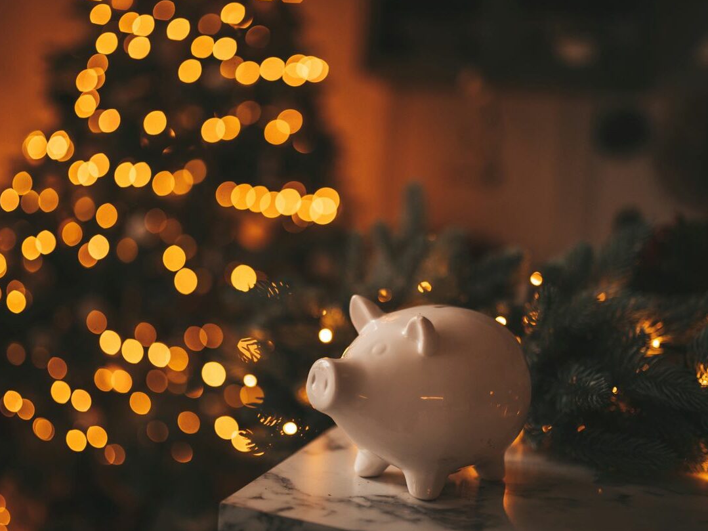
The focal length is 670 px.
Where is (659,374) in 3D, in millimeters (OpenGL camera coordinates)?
(271, -97, -588)

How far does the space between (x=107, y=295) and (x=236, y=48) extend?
1.95ft

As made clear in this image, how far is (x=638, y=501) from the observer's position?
57 cm

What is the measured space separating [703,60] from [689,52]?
70 millimetres

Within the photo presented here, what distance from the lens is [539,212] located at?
11.1ft

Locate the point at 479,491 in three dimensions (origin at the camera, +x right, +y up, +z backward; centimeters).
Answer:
(11, -20, -58)

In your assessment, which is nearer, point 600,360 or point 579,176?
point 600,360

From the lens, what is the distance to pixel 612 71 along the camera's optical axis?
296 cm

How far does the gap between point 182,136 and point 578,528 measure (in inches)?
44.9

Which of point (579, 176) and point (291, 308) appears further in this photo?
point (579, 176)

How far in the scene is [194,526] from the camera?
4.13ft

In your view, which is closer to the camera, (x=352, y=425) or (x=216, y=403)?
(x=352, y=425)

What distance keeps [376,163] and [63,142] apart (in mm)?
2358

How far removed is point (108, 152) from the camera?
1.38 m

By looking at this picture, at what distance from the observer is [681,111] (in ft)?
9.76

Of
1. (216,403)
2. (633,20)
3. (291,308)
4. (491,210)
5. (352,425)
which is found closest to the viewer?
(352,425)

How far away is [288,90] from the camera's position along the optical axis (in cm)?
150

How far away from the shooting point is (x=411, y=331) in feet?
1.78

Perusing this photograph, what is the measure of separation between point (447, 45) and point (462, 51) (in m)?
0.08

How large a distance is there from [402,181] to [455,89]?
1.83 feet

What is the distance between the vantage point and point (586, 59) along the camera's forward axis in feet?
9.66

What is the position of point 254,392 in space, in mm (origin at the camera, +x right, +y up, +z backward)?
(-132, -169, -888)

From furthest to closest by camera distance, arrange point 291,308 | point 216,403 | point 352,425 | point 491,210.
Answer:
point 491,210, point 216,403, point 291,308, point 352,425
